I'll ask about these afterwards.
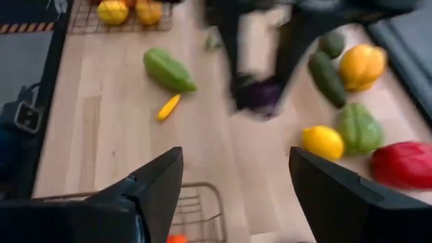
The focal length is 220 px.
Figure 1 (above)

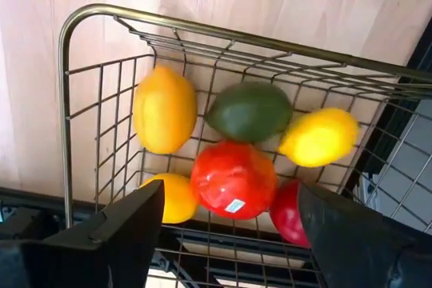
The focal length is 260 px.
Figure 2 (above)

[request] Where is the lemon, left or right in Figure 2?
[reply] Right
